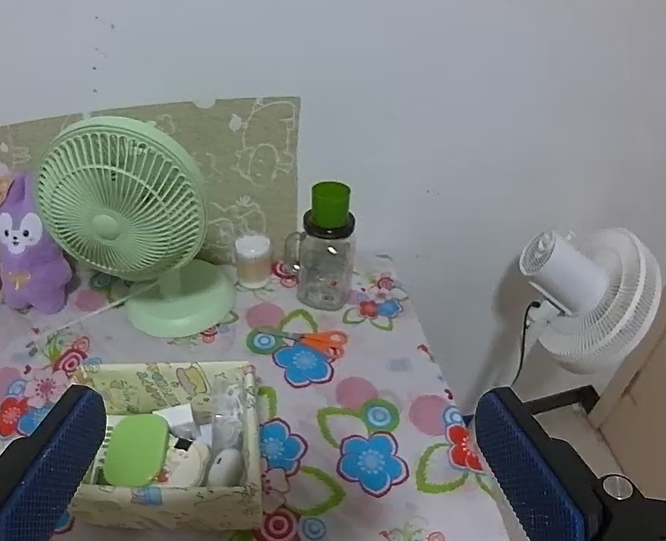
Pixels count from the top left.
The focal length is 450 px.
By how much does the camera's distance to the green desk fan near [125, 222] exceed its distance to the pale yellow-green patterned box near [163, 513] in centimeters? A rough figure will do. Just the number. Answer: 10
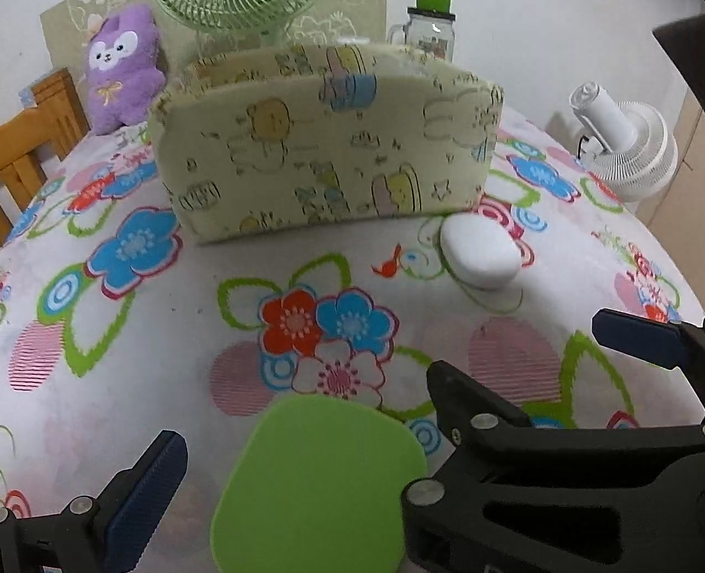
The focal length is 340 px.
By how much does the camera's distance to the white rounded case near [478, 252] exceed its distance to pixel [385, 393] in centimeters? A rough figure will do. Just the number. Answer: 4
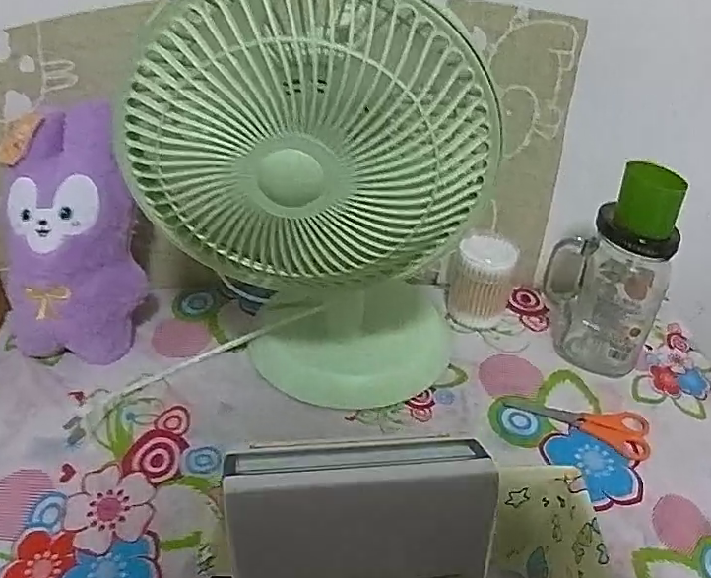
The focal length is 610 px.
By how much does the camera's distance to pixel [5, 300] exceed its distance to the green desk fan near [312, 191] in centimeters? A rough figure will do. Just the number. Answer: 26
